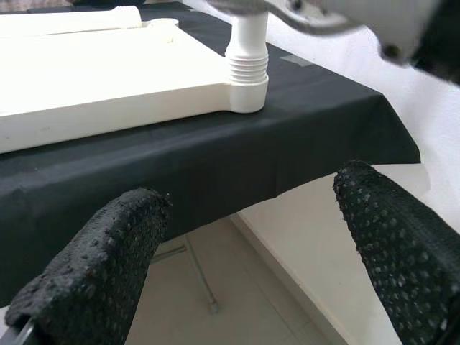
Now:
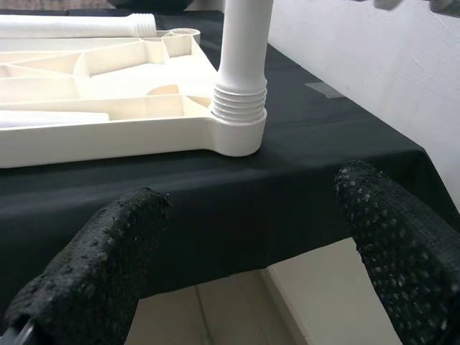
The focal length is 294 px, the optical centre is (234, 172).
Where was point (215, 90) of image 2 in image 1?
[230, 58]
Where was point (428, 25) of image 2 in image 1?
out of view
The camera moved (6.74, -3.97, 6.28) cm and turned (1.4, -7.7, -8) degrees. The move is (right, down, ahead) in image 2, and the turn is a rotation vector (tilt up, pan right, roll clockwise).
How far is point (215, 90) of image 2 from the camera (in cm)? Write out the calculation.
Same point in image 1: (230, 58)
Lens distortion: small
Without the rotation = (230, 58) rotated by (-1.4, 7.7, 8) degrees = (285, 68)
Shift in x = 285 - 215 = 70 px
Pixels from centre = 285 - 234 = 51 px
Depth = (focal length * move right - pixels from centre * move ahead) / shift = (294 * 6.74 - 51 * 6.28) / 70 = (1981.56 - 320.28) / 70 = 1661.28 / 70 = 23.7 cm
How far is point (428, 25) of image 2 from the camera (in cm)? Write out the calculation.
Same point in image 1: out of view, so can't triangulate
Depth by eye ≈ 33.4 cm
